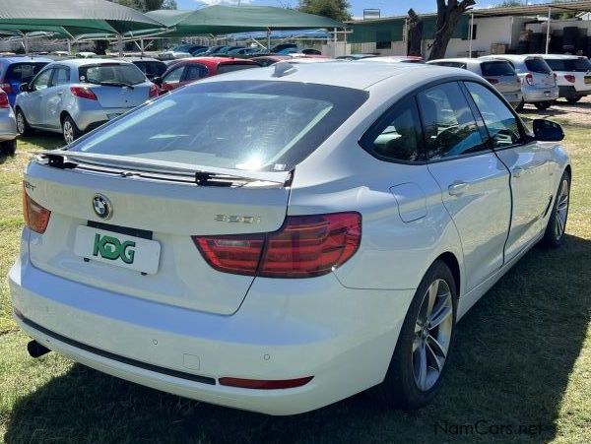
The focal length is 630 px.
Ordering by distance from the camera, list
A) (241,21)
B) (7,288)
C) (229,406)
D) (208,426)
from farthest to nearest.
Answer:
(241,21) > (7,288) > (208,426) > (229,406)

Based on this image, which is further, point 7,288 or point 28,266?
point 7,288

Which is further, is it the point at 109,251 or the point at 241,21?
the point at 241,21

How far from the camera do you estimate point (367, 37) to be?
41.0 meters

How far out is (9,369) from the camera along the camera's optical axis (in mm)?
3393

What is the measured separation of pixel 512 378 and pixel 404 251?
3.94 ft

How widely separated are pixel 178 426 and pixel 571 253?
3896 mm

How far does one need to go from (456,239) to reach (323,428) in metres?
1.12

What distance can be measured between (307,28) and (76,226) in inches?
1114

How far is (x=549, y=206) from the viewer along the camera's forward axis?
4.98m

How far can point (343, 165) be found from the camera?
2.66 metres

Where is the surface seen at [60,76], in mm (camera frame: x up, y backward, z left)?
(2710, -11789, 4368)

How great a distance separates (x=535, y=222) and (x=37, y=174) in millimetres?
3427

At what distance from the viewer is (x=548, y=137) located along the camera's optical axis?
15.4ft

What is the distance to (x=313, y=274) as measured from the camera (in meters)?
2.35

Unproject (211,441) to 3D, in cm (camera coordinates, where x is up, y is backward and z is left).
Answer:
(-97, -280, 37)

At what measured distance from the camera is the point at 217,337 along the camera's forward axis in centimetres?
235

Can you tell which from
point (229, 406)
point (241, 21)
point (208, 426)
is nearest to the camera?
point (229, 406)

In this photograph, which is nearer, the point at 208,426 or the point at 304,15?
the point at 208,426

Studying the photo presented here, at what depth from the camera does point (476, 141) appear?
3.81 metres

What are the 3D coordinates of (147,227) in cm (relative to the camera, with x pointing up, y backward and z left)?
(-2, -248, 58)

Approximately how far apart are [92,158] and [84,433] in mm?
1231

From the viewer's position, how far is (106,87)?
11.1 metres
